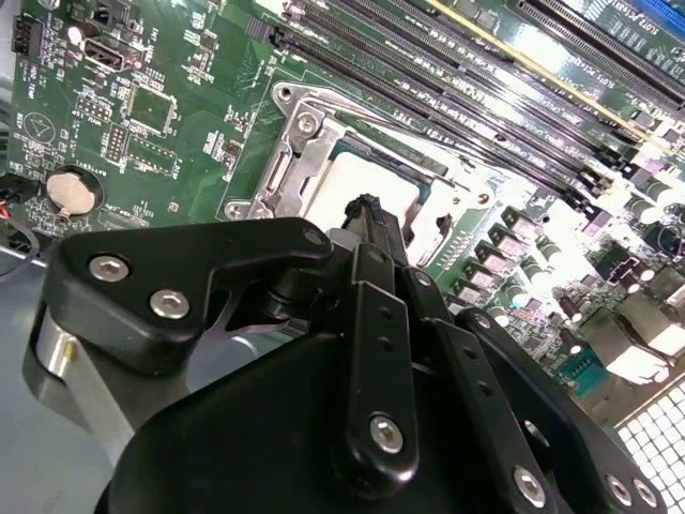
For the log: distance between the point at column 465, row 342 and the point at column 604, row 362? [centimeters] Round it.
That's roughly 14 cm.
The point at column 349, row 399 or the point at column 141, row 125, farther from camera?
The point at column 141, row 125 is more distant.
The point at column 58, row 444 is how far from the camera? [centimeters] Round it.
Close to 15 cm.
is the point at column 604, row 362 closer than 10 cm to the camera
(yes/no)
no
